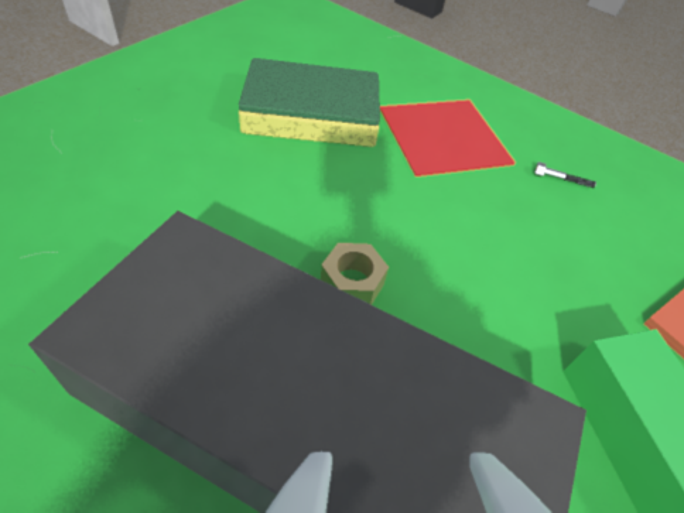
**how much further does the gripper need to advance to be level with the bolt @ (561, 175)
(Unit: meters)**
0.225

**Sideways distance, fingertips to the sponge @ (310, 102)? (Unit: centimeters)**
left 5.1

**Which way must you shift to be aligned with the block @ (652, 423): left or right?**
right

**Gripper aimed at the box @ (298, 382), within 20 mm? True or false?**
false

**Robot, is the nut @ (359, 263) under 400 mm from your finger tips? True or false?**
true

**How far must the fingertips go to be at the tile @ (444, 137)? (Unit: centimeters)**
27.9

